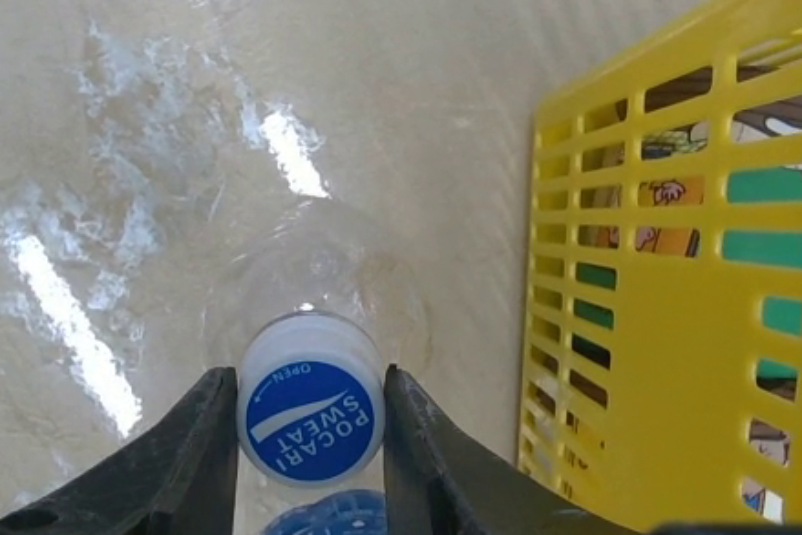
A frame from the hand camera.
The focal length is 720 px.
**Question:** Tell me the sideways distance I'd have to cover to line up with the basket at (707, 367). (in centimetres)
**Answer:** 10.7 centimetres to the right

**Question:** fingertips—the bottle at (306, 347) distance, in centimetres?
**Answer:** 1.7 centimetres

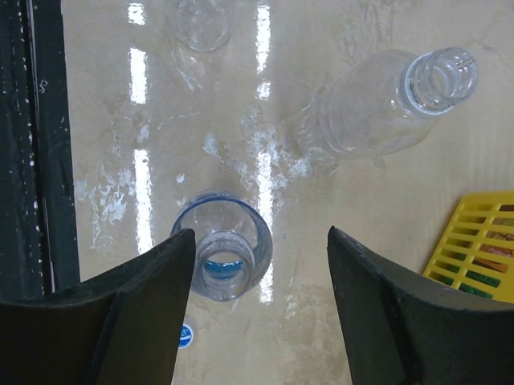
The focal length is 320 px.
**Question:** Tell me the sideways distance I'd have to cover to line up with the labelled bottle at (382, 108). (in centimetres)
**Answer:** 6.9 centimetres to the right

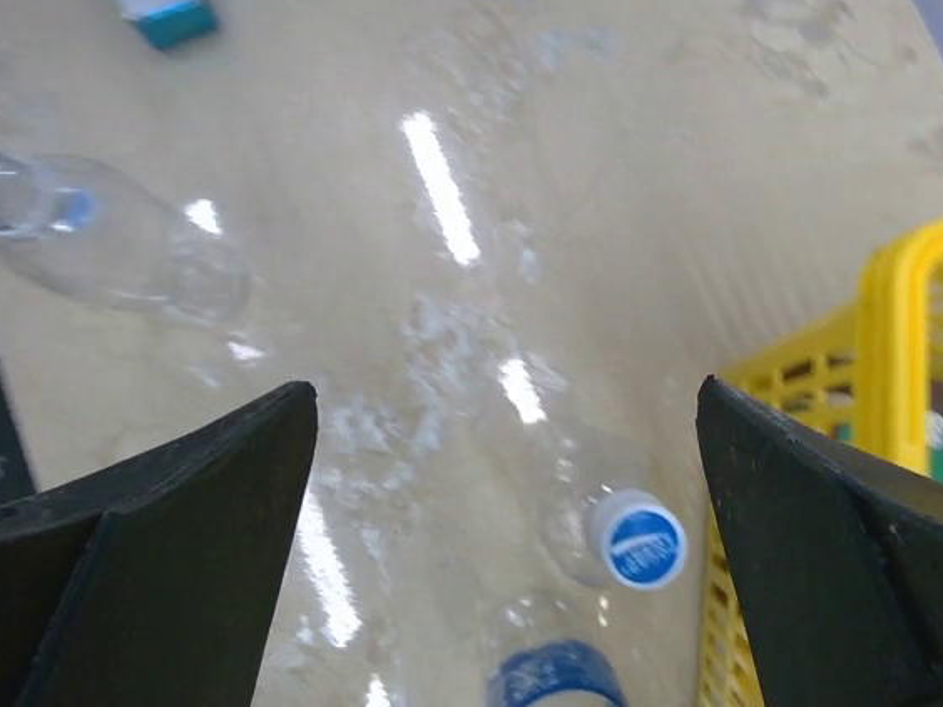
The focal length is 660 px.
**Question:** Tell me the sideways distance I'd have to cover to line up with the cap at (639, 540). (in centimetres)
**Answer:** 4.6 centimetres to the right

